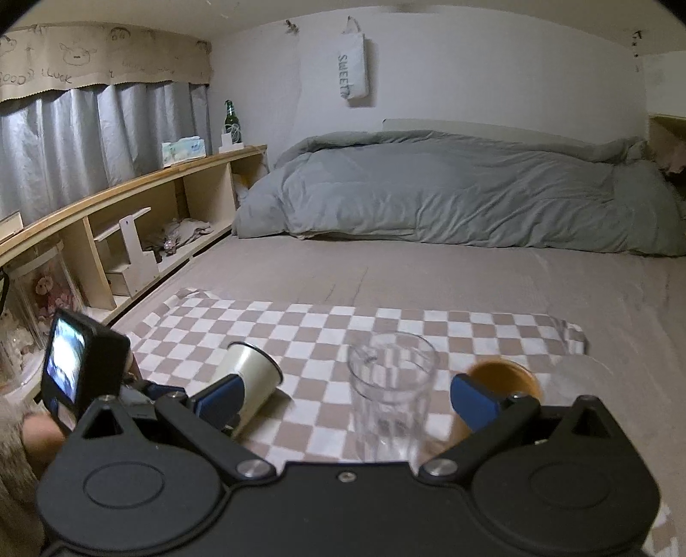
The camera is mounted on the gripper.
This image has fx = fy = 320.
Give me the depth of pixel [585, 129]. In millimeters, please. approx. 1027 mm
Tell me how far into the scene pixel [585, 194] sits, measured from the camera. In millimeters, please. approx. 927 mm
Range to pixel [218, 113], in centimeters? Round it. approx. 133 cm
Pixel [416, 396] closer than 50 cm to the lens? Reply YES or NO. YES
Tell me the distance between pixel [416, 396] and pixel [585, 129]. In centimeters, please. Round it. approx. 156 cm
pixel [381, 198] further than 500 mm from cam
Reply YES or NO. YES
